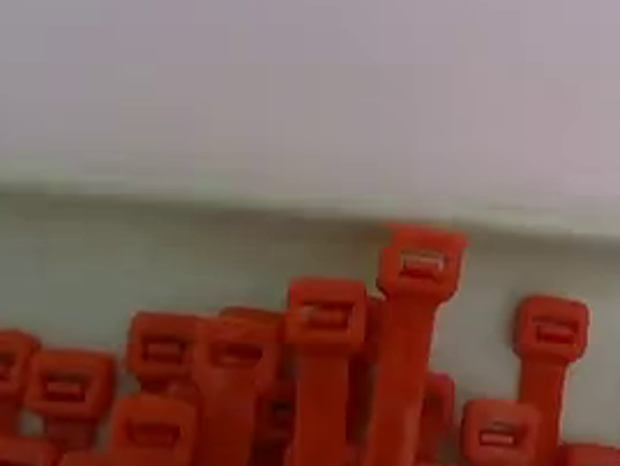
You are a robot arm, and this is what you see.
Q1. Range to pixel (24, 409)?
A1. About 11.3 cm.

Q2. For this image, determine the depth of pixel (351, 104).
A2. About 13.1 cm.

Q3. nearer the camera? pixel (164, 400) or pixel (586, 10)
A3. Pixel (164, 400).

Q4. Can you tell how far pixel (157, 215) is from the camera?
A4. About 11.9 cm.

